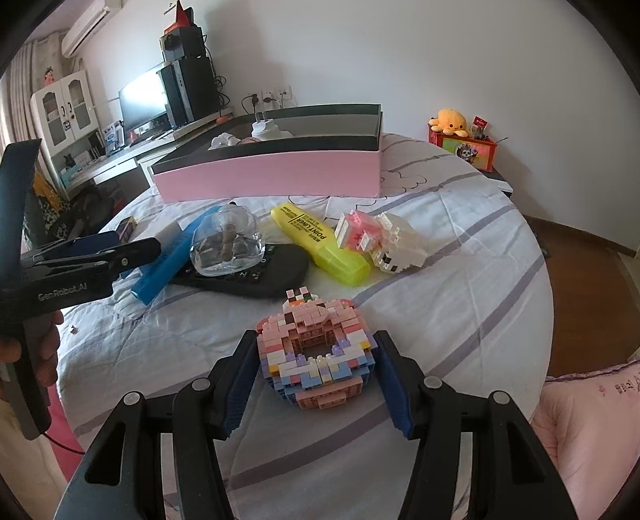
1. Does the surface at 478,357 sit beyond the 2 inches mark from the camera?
Yes.
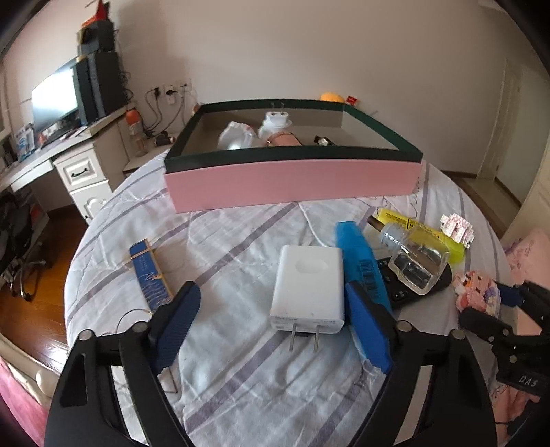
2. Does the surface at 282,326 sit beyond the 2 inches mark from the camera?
Yes.
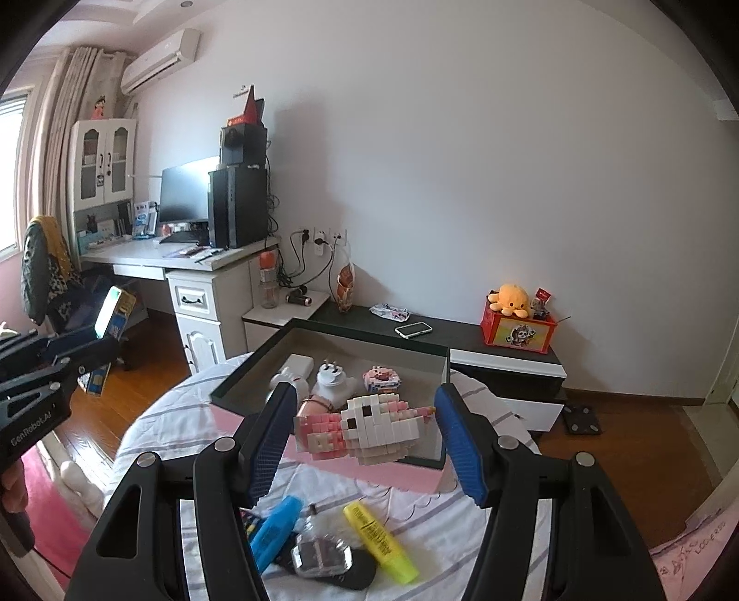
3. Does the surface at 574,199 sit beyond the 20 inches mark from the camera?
Yes.
